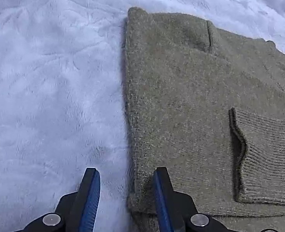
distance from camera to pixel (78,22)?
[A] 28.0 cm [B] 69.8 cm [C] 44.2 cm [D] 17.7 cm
D
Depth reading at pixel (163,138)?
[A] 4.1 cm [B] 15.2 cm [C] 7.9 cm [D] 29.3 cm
B
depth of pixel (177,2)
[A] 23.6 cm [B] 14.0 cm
A
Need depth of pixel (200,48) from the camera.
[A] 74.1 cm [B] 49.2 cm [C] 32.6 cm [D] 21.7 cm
D
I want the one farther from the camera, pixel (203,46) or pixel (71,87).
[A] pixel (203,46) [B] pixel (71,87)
A
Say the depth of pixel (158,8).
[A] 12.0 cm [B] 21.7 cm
B
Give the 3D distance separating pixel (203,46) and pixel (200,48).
0.4 cm
